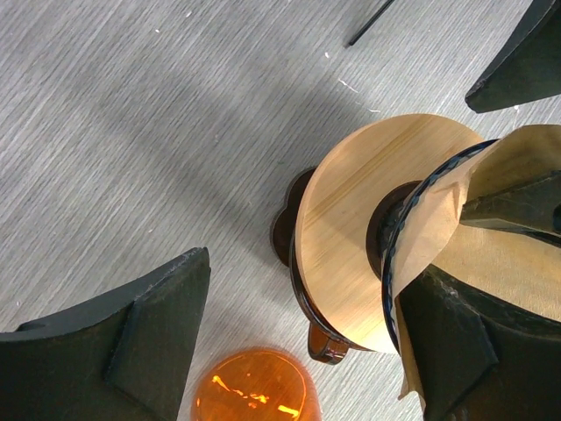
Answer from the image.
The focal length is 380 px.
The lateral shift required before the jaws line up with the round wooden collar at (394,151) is 4.3 cm right.
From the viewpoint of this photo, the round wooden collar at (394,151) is 17.8 cm away.
